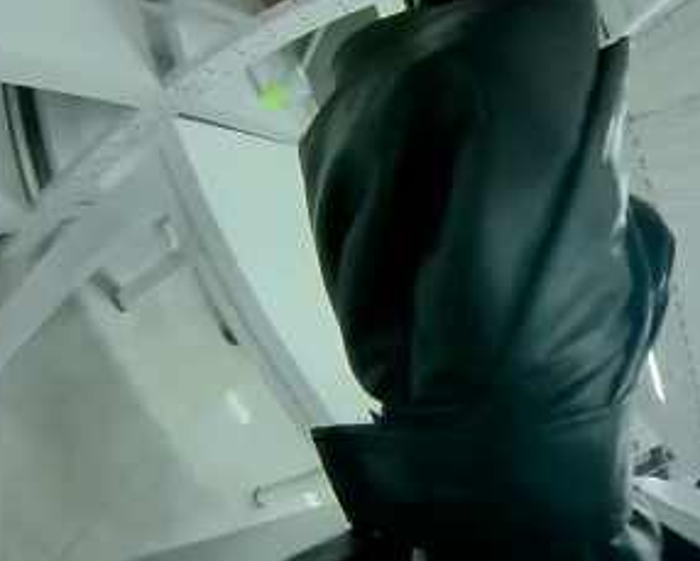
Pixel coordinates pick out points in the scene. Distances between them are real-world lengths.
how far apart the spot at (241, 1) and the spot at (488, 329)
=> 1453 mm
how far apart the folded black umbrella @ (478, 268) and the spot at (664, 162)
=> 3722 mm
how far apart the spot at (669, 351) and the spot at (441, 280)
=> 5183 mm
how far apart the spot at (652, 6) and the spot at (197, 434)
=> 1988 mm
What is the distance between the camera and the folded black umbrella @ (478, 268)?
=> 72 mm
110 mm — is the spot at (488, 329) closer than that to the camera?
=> Yes
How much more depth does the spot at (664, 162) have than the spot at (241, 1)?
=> 1284 mm
